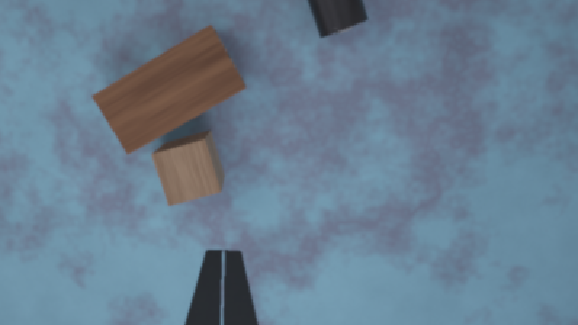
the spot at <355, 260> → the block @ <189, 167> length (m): 0.125
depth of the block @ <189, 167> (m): 0.195
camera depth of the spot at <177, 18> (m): 0.202
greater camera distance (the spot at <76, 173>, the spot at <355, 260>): spot at <355, 260>
